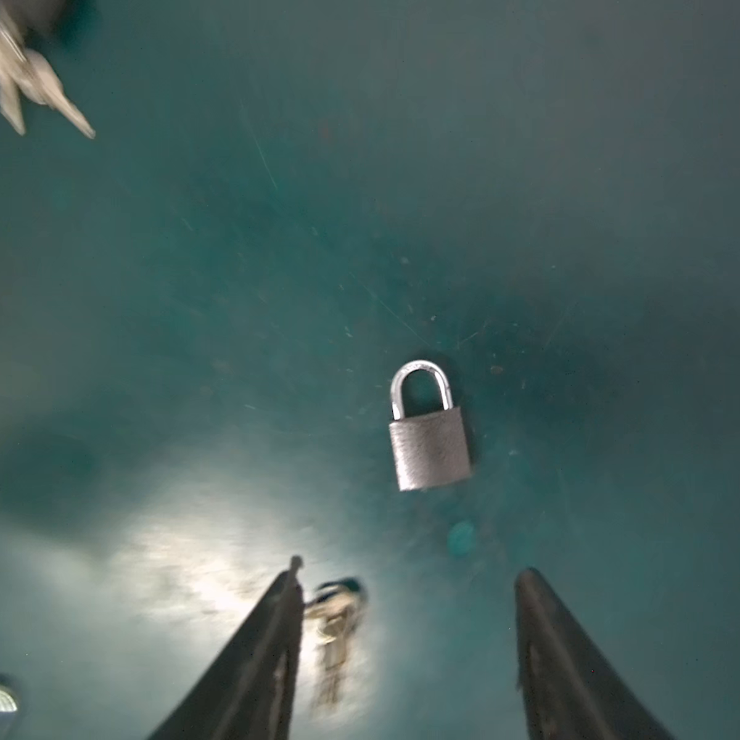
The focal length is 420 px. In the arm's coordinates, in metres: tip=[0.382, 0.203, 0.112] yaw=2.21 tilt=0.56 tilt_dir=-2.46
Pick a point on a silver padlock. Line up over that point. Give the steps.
Silver padlock: pixel (430, 451)
Going straight down, the gripper lands at: (410, 495)
Offset right in the picture: about 0.009 m
Offset up in the picture: about 0.021 m
Picture right, in the arm's axes = (cos(yaw), sin(yaw)) = (cos(2.21), sin(2.21)) = (-0.597, 0.803)
Picture up, in the arm's axes = (-sin(yaw), cos(yaw)) = (-0.803, -0.597)
Move = offset right * picture right + offset up * picture up = 0.009 * (-0.597, 0.803) + 0.021 * (-0.803, -0.597) = (-0.022, -0.005) m
New position = tip + move = (0.382, 0.203) + (-0.022, -0.005) = (0.360, 0.198) m
Distance to move = sqrt((-0.022)^2 + (-0.005)^2) = 0.023 m
Lined up to begin with (within 0.02 m)? 0.023 >= 0.02, so no
